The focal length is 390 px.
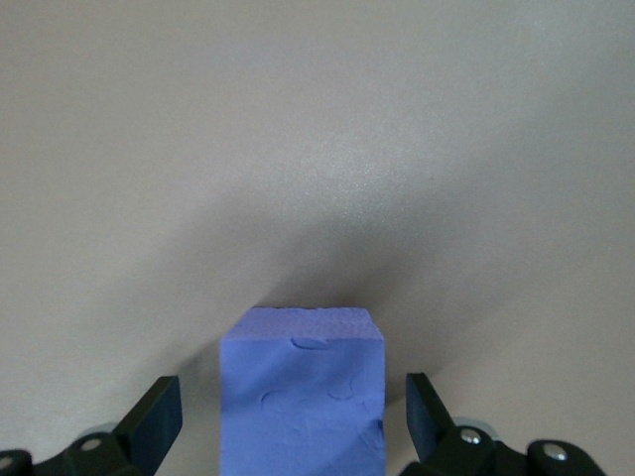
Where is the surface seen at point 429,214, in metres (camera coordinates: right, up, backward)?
(0.055, 0.013, -0.193)

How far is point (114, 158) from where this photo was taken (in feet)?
0.636

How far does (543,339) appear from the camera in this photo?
19.4cm

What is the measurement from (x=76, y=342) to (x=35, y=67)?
0.142 meters

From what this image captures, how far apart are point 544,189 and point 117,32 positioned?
23.1cm

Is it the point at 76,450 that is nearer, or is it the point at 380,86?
the point at 76,450

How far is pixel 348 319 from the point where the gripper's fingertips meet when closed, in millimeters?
34

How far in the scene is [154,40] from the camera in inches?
7.60

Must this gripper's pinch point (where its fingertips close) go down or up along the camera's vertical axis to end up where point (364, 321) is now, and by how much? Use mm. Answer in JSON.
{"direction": "up", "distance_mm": 25}

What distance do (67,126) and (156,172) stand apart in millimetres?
51

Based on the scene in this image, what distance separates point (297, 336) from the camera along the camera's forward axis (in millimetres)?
139

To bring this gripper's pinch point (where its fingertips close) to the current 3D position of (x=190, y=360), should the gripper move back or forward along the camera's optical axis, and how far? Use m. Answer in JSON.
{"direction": "forward", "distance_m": 0.031}

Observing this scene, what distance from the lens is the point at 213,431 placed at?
0.195 m

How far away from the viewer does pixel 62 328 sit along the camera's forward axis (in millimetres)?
195

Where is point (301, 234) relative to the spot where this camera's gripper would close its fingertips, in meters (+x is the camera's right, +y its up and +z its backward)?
(0.001, 0.062, -0.030)

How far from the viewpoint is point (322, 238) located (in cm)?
19.4

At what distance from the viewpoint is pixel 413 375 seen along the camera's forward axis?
0.144 metres

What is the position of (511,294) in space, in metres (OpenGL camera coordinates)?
(0.097, -0.028, -0.194)

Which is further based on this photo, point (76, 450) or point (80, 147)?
point (80, 147)

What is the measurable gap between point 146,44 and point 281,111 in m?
0.077

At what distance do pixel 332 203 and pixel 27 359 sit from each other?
0.176 m

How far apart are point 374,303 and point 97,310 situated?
0.141m

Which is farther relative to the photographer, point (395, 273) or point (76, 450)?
point (395, 273)

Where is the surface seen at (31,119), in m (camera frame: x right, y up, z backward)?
(-0.147, 0.061, -0.194)

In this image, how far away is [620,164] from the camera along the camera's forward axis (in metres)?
0.192
